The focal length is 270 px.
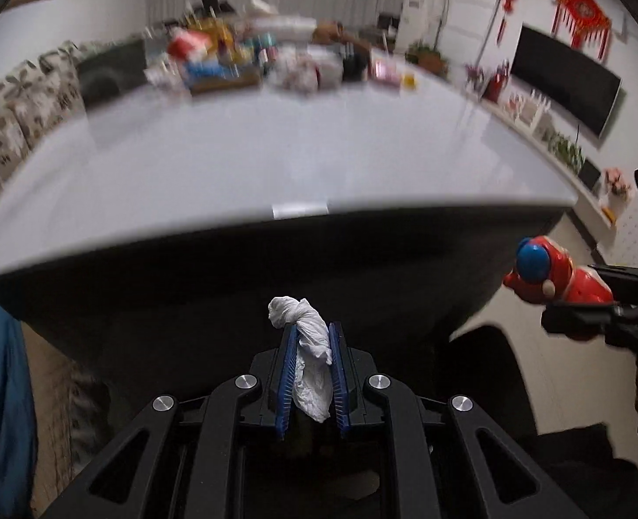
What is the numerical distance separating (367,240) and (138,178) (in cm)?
16.6

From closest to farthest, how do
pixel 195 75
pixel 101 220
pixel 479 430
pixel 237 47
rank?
pixel 479 430, pixel 101 220, pixel 195 75, pixel 237 47

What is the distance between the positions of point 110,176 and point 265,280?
0.486 ft

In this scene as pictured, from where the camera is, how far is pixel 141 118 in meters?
0.219

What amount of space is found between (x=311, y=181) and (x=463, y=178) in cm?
13.4

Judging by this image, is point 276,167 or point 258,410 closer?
point 258,410

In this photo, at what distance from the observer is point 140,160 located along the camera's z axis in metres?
0.167

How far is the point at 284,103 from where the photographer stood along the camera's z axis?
0.248 m

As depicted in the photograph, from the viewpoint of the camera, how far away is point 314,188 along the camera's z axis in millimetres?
160

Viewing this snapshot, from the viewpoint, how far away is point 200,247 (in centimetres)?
13.8

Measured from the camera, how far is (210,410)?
0.062m

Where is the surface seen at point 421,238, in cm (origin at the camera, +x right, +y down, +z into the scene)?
(7.6, -1.6, 19.0)

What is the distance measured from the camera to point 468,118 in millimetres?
333

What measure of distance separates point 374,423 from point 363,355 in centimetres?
3.2

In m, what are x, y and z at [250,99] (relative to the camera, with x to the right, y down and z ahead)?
(-0.074, -0.177, 0.252)

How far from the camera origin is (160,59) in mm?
300

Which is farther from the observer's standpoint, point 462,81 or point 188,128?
point 462,81

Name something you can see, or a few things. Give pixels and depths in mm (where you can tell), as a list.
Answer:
- crumpled white tissue (308, 355): 110 mm
- white table (268, 158): 175 mm
- red toy (552, 276)
